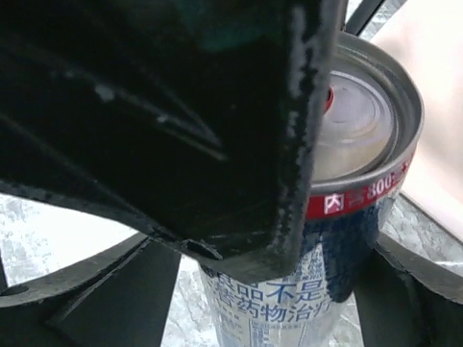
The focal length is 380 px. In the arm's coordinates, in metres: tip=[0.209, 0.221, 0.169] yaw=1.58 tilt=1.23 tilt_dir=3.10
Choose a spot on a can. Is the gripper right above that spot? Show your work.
Can: at (274, 324)
Going straight down, the gripper lands at: (262, 224)
Gap right in the picture ≈ 0.001 m
Gap up in the picture ≈ -0.036 m
Picture right, in the arm's axes = (cos(yaw), sin(yaw)) = (cos(1.58), sin(1.58)) = (-0.009, 1.000)
Picture up, in the arm's axes = (-sin(yaw), cos(yaw)) = (-1.000, -0.009)
Move = gap right × picture right + gap up × picture up = 0.001 × (-0.009, 1.000) + (-0.036) × (-1.000, -0.009) = (0.036, 0.001) m
Goal = tip + move = (0.209, 0.221) + (0.036, 0.001) = (0.245, 0.222) m
Length of the move = √(0.036² + 0.001²) = 0.036 m
Lined up (within 0.02 m)? 0.036 ≥ 0.02, so no
